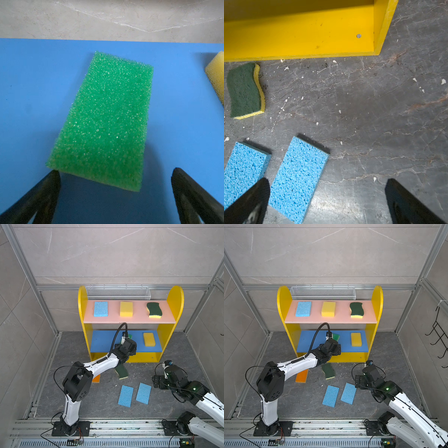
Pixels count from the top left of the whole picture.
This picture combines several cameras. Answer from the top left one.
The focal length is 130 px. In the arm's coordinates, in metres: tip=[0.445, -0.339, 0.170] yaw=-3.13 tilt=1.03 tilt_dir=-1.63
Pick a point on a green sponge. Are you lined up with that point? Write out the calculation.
Green sponge: at (106, 120)
Where the gripper would land if it went straight down: (116, 178)
Offset right in the image ≈ -0.010 m
Offset up in the image ≈ 0.041 m
Image right, in the arm's axes = (cos(yaw), sin(yaw)) = (cos(-3.13), sin(-3.13)) = (-1.000, -0.012)
Image up, in the arm's axes = (-sin(yaw), cos(yaw)) = (0.012, -1.000)
Move = offset right × image right + offset up × image up = -0.010 × (-1.000, -0.012) + 0.041 × (0.012, -1.000) = (0.010, -0.041) m
Target = tip + move = (0.445, -0.339) + (0.010, -0.041) = (0.455, -0.380) m
Distance to move = √(0.010² + (-0.041)²) = 0.042 m
Lined up (within 0.02 m)? 0.042 ≥ 0.02, so no
